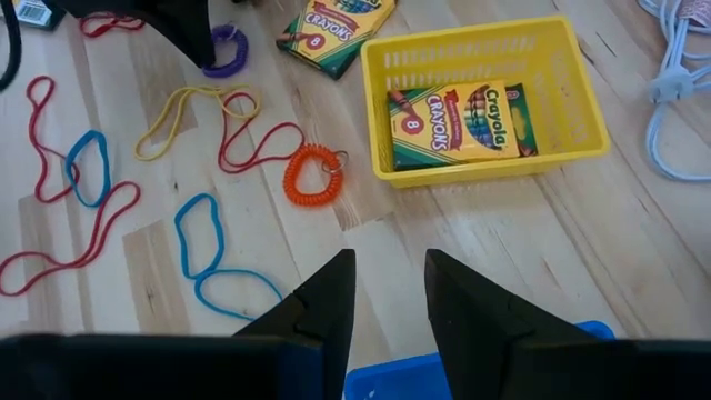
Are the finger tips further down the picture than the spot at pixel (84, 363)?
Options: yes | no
no
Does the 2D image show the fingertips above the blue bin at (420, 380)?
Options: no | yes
yes
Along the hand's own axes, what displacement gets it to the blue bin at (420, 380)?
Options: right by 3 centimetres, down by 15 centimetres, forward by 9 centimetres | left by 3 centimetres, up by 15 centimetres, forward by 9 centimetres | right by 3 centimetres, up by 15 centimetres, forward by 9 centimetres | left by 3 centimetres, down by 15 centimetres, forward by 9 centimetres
right by 3 centimetres, down by 15 centimetres, forward by 9 centimetres
